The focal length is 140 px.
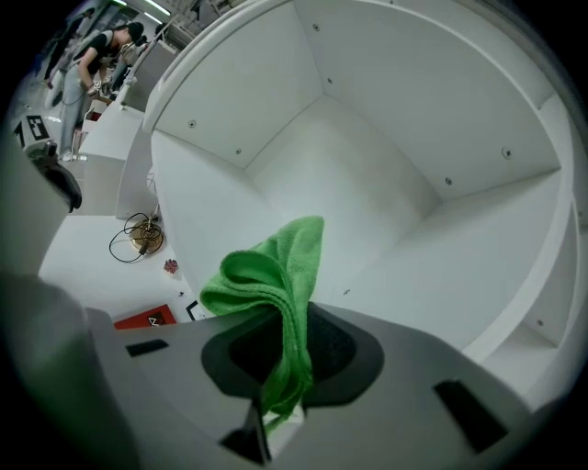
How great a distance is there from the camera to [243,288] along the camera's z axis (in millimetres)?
95

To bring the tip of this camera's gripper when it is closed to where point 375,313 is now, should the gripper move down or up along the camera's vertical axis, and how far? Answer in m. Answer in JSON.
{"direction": "down", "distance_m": 0.035}

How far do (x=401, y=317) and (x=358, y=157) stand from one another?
292mm

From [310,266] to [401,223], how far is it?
0.808 feet

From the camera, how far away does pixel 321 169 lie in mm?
289

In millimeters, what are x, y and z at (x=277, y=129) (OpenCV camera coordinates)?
(-48, -269, 307)

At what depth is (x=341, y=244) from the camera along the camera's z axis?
28.4 centimetres

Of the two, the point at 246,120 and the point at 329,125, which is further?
the point at 329,125

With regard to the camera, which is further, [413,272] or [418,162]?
[418,162]

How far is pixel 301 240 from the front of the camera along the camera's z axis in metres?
0.107

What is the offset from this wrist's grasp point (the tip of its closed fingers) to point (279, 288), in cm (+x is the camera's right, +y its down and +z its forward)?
(-0.5, -1.3, -0.9)

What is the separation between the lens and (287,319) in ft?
0.298

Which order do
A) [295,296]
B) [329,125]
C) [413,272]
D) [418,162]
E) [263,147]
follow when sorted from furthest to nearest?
[263,147] → [329,125] → [418,162] → [413,272] → [295,296]

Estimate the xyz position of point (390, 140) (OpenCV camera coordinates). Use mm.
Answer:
(201, -200, 231)

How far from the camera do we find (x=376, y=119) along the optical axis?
21.7 centimetres

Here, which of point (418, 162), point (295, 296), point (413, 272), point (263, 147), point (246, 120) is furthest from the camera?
point (263, 147)

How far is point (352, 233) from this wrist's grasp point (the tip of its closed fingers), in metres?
0.216

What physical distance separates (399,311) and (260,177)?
0.377 metres

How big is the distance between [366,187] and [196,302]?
0.668 metres

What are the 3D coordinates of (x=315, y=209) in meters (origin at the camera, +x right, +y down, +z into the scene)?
(0.042, -0.053, 0.299)

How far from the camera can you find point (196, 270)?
104 millimetres

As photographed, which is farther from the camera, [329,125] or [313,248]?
[329,125]

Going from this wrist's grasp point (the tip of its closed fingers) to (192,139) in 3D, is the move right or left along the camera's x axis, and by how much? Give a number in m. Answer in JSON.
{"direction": "left", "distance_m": 0.188}

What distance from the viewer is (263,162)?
33.6 centimetres

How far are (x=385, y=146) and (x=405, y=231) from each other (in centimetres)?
18.5

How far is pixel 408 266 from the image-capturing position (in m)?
0.155

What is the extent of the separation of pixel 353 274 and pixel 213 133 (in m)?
0.408
